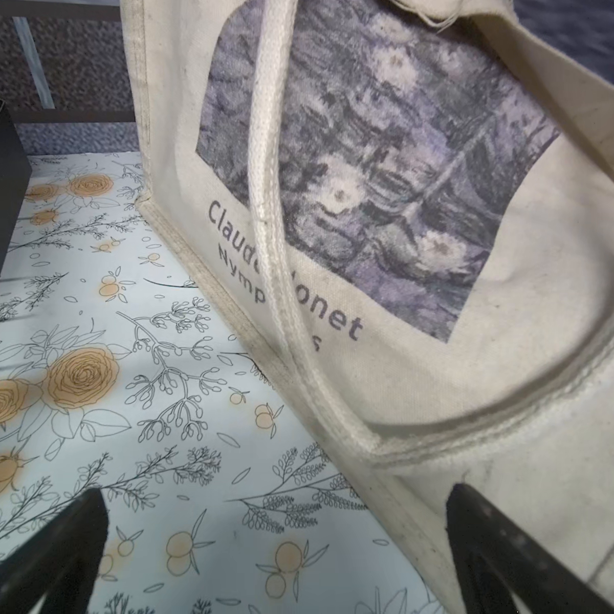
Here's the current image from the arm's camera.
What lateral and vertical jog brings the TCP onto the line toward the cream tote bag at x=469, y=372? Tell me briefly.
The offset is 75 mm right and 7 mm up.
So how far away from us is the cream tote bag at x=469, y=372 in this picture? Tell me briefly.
135 mm from the camera.
